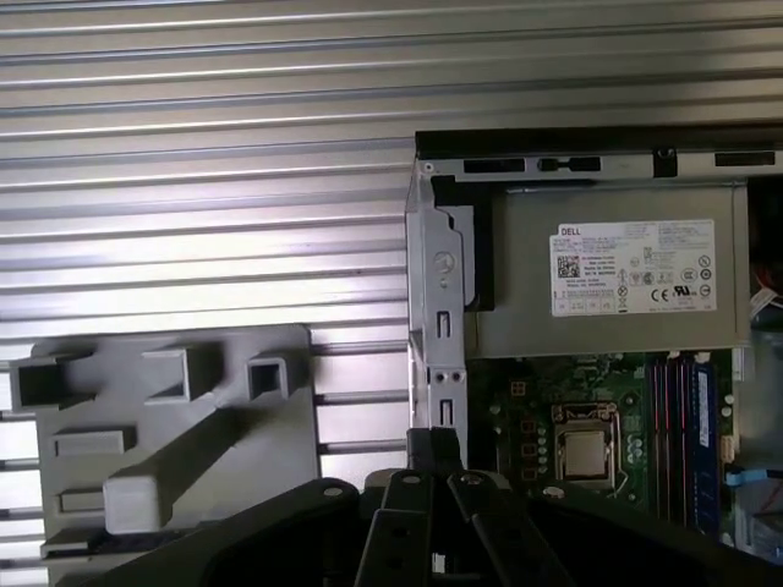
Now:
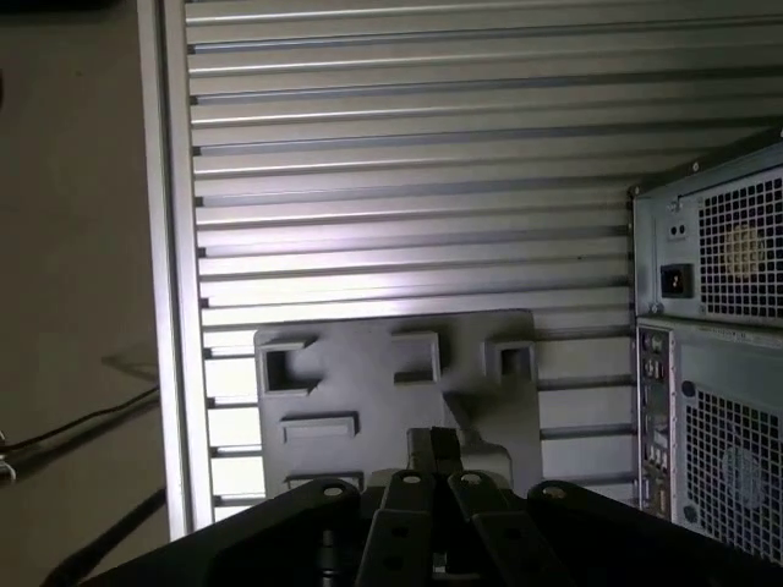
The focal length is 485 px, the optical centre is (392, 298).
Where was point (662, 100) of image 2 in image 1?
[440, 113]
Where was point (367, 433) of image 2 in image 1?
[144, 446]
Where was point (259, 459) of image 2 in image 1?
[37, 472]
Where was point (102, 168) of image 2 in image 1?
hidden
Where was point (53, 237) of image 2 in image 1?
out of view
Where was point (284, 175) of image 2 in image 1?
[62, 189]
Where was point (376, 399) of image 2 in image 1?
[151, 413]
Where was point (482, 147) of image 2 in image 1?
[258, 161]
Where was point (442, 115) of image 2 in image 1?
[218, 129]
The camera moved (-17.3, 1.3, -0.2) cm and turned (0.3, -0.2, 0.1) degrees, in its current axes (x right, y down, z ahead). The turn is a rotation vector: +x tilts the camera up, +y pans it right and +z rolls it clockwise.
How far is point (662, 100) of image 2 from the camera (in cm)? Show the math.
In image 1: (440, 113)
Lens distortion: small
Without the rotation = (440, 113) rotated by (-0.3, 0.2, -0.1) degrees = (441, 116)
Shift in x = 441 - 662 = -221 px
Pixels from centre = 441 - 392 = 49 px
Depth = (focal length * move right - pixels from centre * move ahead) / shift = (485 * (-17.3) - 49 * (-0.2)) / (-221) = (-8390.5 - (-9.8)) / (-221) = -8380.7 / (-221) = 37.9 cm
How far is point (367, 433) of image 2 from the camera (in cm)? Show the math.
In image 1: (144, 446)
Lens distortion: small
Without the rotation = (144, 446) rotated by (-0.3, 0.2, -0.1) degrees = (146, 449)
Shift in x = 146 - 367 = -221 px
Pixels from centre = 146 - 392 = -246 px
Depth = (focal length * move right - pixels from centre * move ahead) / shift = (485 * (-17.3) - (-246) * (-0.2)) / (-221) = (-8390.5 - 49.2) / (-221) = -8439.7 / (-221) = 38.2 cm
